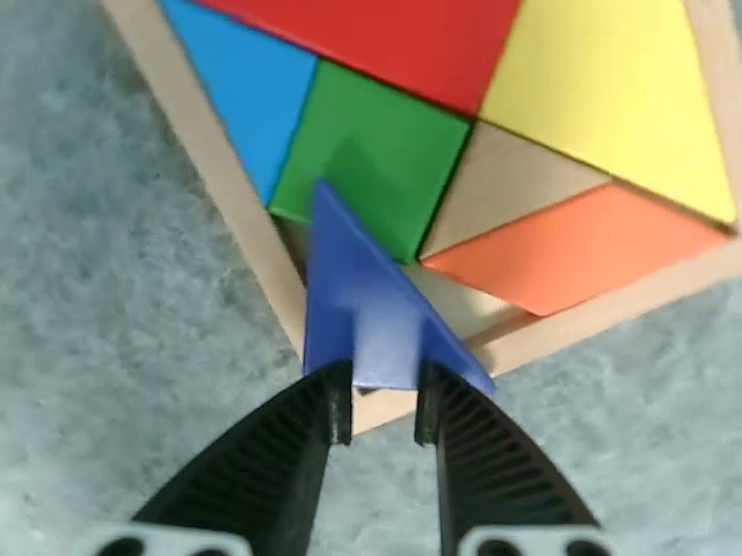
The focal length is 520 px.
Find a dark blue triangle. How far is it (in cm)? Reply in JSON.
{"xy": [365, 314], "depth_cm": 12.4}
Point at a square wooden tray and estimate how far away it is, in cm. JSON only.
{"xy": [195, 116], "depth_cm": 11.5}
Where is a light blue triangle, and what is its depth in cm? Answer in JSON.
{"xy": [245, 81], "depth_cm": 11.3}
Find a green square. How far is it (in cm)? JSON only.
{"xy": [371, 152], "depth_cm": 11.7}
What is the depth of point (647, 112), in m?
0.120
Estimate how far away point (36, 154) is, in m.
0.120
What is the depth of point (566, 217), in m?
0.125
